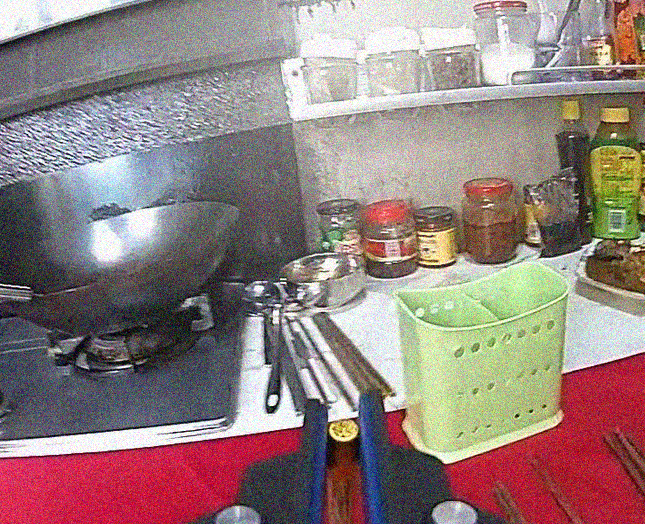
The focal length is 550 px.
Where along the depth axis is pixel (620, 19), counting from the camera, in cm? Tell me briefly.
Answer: Looks like 77.4cm.
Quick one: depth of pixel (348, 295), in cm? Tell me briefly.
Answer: Somewhere near 80.2cm.
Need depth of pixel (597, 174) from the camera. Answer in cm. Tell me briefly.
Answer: Roughly 88.1cm from the viewpoint.
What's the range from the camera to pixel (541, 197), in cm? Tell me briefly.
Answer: Roughly 87.0cm.
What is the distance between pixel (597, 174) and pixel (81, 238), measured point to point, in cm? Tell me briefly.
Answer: Just about 88.7cm.
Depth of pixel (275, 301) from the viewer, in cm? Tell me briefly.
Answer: Looks like 80.9cm.
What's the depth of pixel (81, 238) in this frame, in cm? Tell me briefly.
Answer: About 82.2cm from the camera.
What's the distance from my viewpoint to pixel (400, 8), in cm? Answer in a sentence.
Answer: I'd say 82.1cm.
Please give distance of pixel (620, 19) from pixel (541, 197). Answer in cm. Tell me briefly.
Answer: Close to 35.5cm.
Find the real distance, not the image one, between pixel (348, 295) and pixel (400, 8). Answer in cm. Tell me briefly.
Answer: 47.3cm or so.
